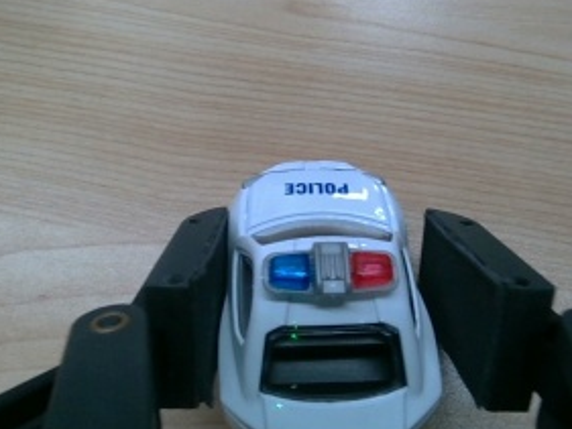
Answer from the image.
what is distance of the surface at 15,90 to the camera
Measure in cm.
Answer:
13.9 cm, roughly.
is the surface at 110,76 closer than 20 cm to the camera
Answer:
yes
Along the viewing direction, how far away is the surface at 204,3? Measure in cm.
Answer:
Maybe 15.6 cm.
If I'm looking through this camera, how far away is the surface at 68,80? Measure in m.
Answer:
Roughly 0.141 m from the viewpoint.
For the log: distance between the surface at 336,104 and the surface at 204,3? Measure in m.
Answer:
Somewhere around 0.064 m.
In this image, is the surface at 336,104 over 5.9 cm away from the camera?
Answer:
yes
